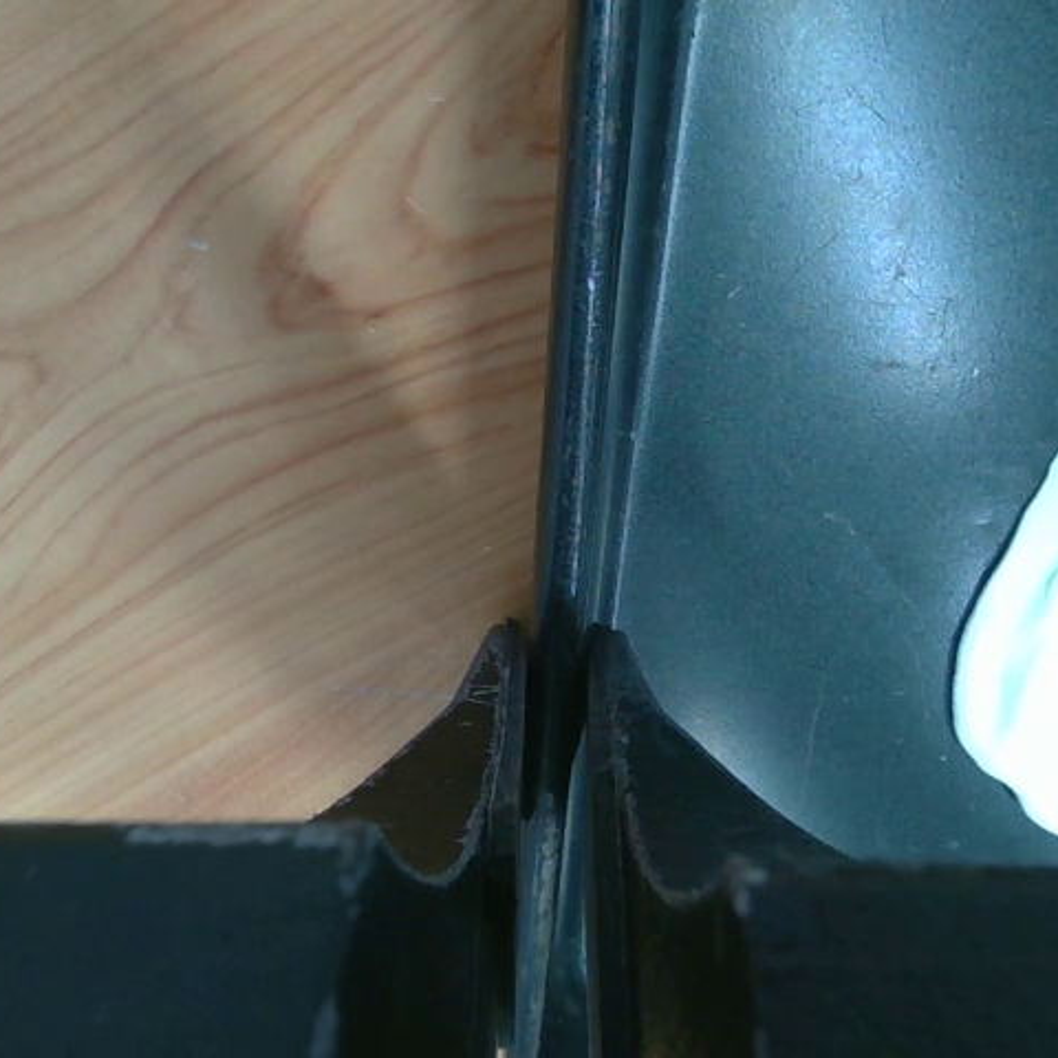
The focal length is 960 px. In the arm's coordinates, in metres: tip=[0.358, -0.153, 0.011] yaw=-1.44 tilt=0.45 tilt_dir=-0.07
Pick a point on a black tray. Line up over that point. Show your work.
Black tray: at (924, 203)
Going straight down, the gripper lands at: (558, 642)
Offset right in the picture ≈ 0.048 m
Offset up in the picture ≈ 0.066 m
Picture right, in the arm's axes = (cos(yaw), sin(yaw)) = (cos(-1.44), sin(-1.44)) = (0.130, -0.991)
Picture up, in the arm's axes = (-sin(yaw), cos(yaw)) = (0.991, 0.130)
Move = offset right × picture right + offset up × picture up = 0.048 × (0.130, -0.991) + 0.066 × (0.991, 0.130) = (0.072, -0.039) m
New position = tip + move = (0.358, -0.153) + (0.072, -0.039) = (0.430, -0.192) m
Distance to move = √(0.072² + (-0.039)²) = 0.082 m
Lined up before the move (within 0.02 m)? 0.082 ≥ 0.02, so no
